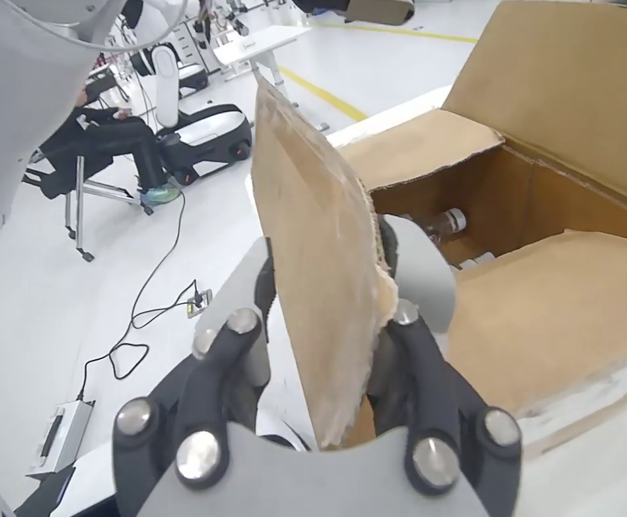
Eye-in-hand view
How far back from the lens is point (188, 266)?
161.6 centimeters
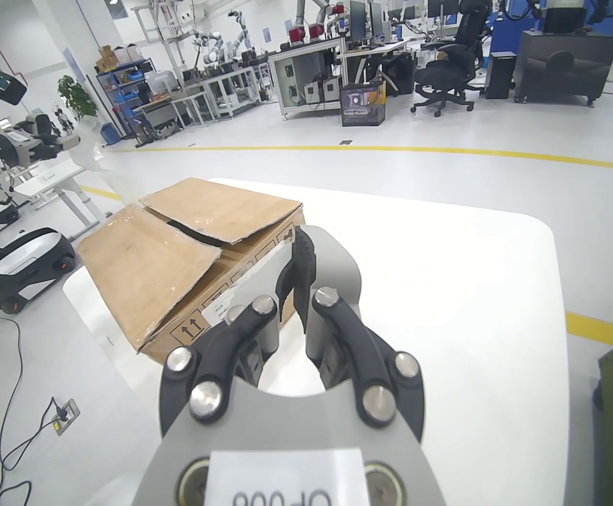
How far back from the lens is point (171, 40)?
424.6 centimeters
